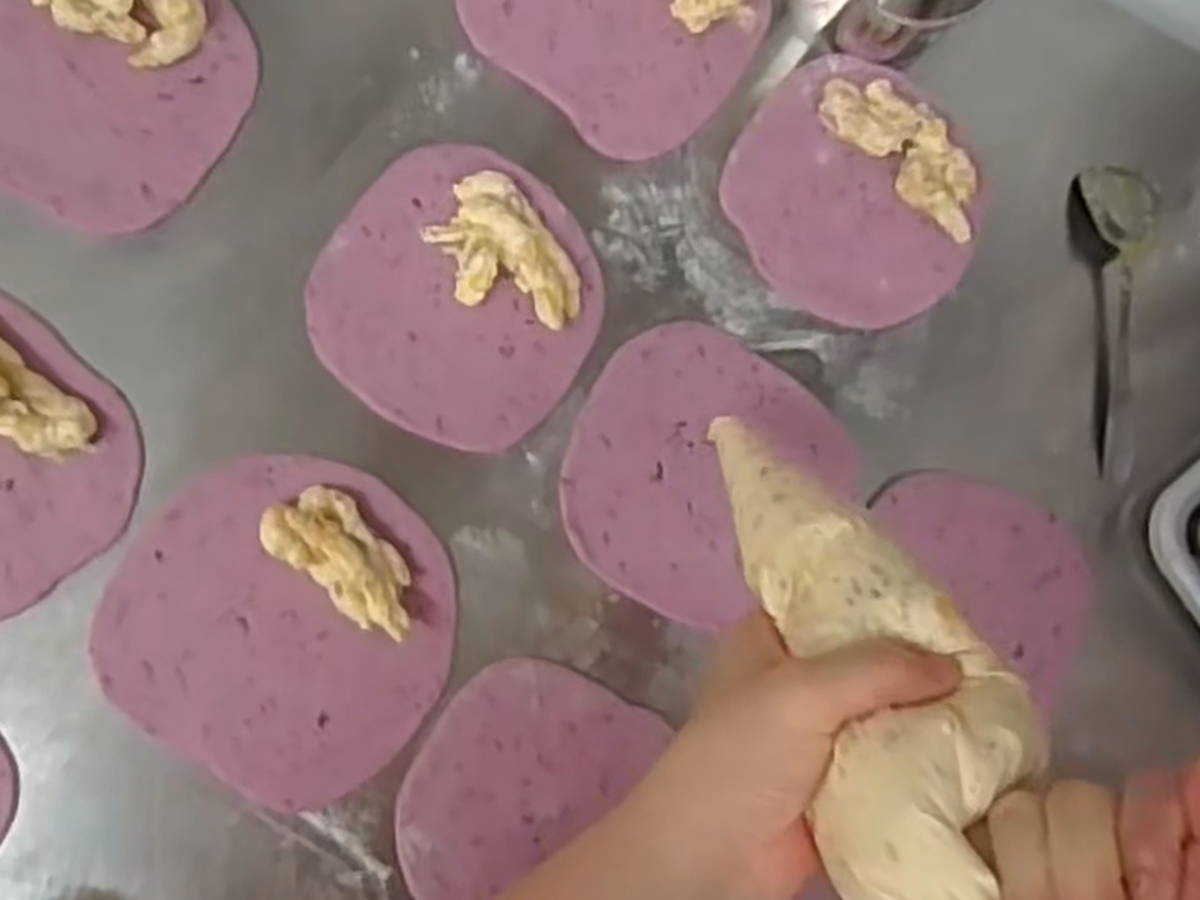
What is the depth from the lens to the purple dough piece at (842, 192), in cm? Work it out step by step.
Edges: (766, 96), (938, 302)
True span parallel to the image plane ≈ 13.6 cm
Apparent span = √((938 − 766)² + (302 − 96)²) = 268 px
Focal length ≈ 1080 px
Depth = focal length × true span / apparent span = 1080 × 13.6 / 268 = 54.8 cm
